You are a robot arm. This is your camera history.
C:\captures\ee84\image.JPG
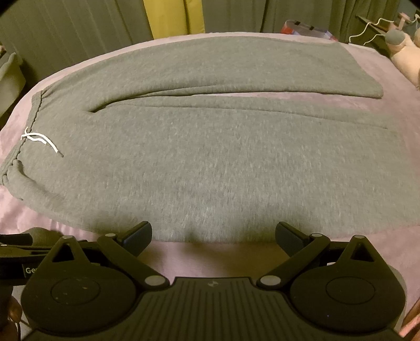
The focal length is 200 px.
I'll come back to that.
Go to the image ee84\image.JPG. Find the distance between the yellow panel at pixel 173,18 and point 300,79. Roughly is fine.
Just about 1.08 meters.
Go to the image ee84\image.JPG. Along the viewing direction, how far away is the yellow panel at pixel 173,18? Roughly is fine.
Roughly 0.92 meters from the viewpoint.
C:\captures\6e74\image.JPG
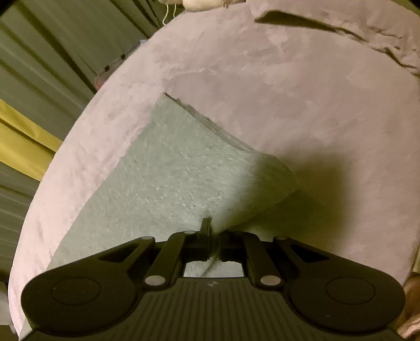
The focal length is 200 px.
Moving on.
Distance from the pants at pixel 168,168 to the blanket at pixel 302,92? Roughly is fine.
roughly 0.20 meters
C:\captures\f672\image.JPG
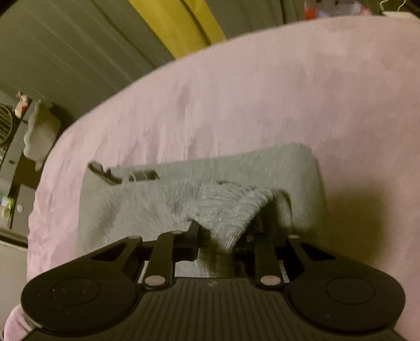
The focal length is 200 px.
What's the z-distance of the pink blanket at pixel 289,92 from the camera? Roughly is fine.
The pink blanket at pixel 289,92 sits about 0.26 meters away.
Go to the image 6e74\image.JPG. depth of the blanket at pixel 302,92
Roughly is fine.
0.22 meters from the camera.
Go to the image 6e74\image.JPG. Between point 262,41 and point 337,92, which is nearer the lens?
That would be point 337,92.
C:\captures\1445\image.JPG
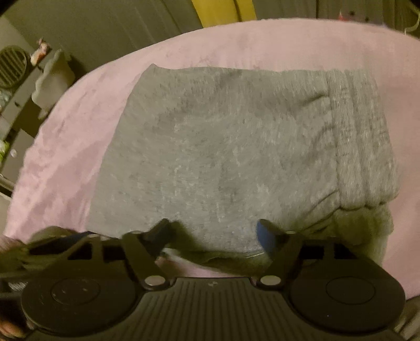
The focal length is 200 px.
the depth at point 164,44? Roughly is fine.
Around 0.46 meters.
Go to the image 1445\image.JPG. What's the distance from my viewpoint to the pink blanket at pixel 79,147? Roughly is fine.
It's about 0.37 meters away.
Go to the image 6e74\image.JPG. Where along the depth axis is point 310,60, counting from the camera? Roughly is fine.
0.23 meters or so.
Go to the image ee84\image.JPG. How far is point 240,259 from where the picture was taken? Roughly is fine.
About 0.23 meters.
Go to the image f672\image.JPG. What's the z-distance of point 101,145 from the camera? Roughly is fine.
Roughly 0.44 meters from the viewpoint.
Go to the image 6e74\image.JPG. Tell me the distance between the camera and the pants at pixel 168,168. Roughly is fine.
It's roughly 0.24 meters from the lens.
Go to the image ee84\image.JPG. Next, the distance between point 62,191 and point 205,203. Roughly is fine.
Roughly 0.27 meters.
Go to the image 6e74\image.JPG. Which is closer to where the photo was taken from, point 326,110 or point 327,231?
Point 327,231 is nearer.
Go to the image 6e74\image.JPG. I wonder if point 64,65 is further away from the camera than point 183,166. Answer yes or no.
yes
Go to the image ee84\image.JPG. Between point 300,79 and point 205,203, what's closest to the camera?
The nearer one is point 205,203.
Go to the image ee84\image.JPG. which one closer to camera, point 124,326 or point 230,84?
Point 124,326, it seems.
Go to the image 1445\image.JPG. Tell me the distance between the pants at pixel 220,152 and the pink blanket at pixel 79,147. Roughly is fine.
About 0.37 meters.
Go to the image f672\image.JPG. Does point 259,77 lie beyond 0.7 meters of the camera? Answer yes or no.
no
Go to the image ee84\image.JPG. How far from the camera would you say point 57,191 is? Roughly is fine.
I'd estimate 0.28 meters.
